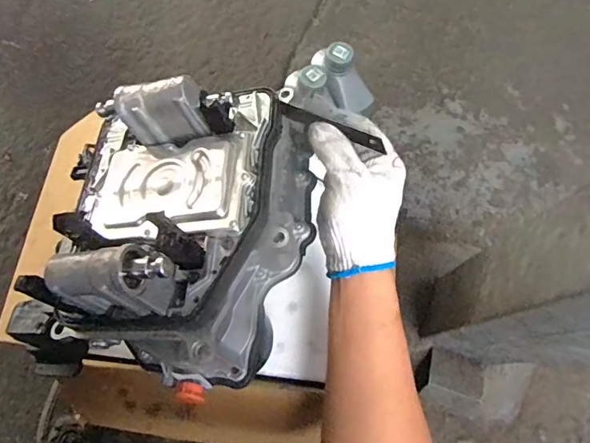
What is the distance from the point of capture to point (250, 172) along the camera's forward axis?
35.9 centimetres

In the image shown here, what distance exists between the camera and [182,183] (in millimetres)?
367

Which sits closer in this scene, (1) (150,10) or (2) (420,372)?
(2) (420,372)

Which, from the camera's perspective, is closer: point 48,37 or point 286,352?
point 286,352

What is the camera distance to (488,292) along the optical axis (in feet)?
1.722

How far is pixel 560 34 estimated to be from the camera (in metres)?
1.002

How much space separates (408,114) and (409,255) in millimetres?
281

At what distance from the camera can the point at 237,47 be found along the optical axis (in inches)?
37.08

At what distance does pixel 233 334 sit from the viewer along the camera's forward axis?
383 mm

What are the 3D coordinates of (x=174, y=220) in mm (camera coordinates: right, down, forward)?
(-93, -2, 349)

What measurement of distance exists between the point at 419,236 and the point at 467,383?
24.2cm

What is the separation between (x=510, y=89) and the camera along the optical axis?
951 mm

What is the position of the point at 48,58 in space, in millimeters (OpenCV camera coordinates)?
(-515, -341, 909)

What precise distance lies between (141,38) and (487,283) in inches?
31.42

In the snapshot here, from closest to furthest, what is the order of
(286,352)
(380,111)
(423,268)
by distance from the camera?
(286,352) → (423,268) → (380,111)

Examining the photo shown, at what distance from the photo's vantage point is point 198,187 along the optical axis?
359 mm

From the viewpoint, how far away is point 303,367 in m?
0.478

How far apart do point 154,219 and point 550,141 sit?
0.838 metres

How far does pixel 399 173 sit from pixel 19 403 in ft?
2.278

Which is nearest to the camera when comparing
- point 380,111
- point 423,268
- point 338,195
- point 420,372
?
point 338,195

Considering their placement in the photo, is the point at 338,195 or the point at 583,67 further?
the point at 583,67

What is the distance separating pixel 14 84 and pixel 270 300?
0.776 meters

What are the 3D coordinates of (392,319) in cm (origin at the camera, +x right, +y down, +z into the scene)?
(7.3, 7.4, 38.2)
